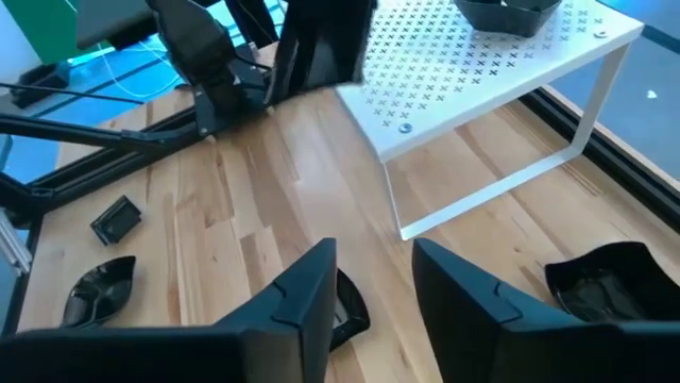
Work out how far point (235, 155) is from the camera's viewpoint. Measure in millimeters.
around 526 mm
How far does point (157, 285) lie from the point of view of this shot, in millimeters?
around 429 mm
What's farther from the viewpoint: point (30, 49) or point (311, 227)?
point (30, 49)
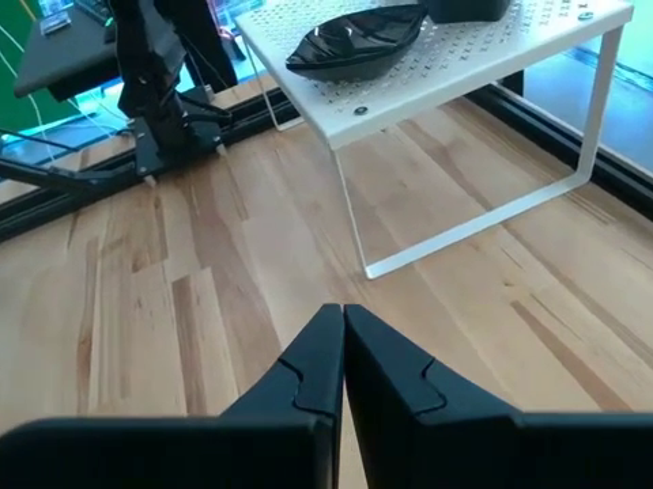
Work out how far point (206, 459) is from the camera's viewpoint. Measure in millimeters.
around 35 mm
How far does point (172, 357) lie from the point of view of this shot, in millimeters?
around 386 mm
What's farther from the viewpoint: point (501, 162) or point (468, 366)?
point (501, 162)
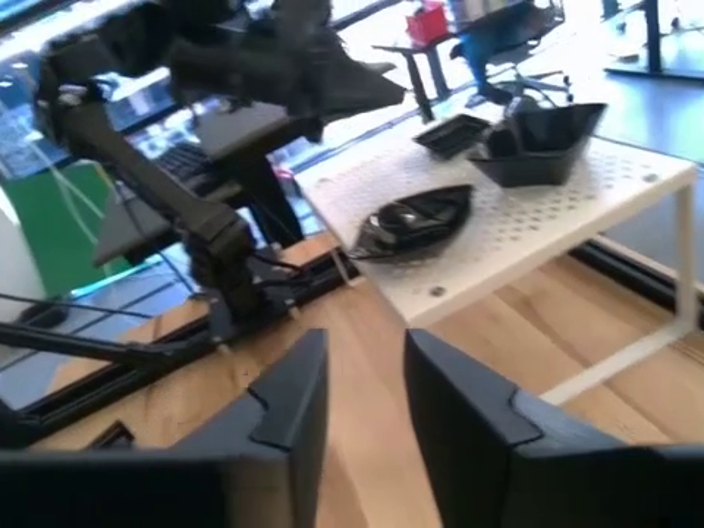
Work out how far point (305, 461) is from the camera's viewpoint. Measure in millimeters.
around 70 mm
How far does point (625, 25) lie from the point of view of this shot, in millimeters?
around 3402 mm
What's farther from the viewpoint: point (443, 263) or point (470, 365)?
point (443, 263)
